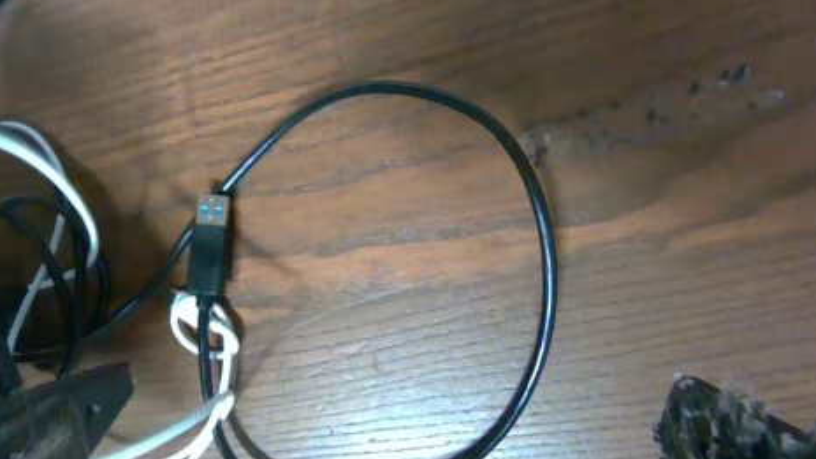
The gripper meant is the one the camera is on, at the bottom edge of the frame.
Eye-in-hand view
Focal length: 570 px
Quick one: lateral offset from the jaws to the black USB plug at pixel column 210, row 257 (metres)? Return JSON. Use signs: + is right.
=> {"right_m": -0.060}
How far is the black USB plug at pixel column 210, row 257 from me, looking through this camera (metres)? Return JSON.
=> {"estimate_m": 0.228}
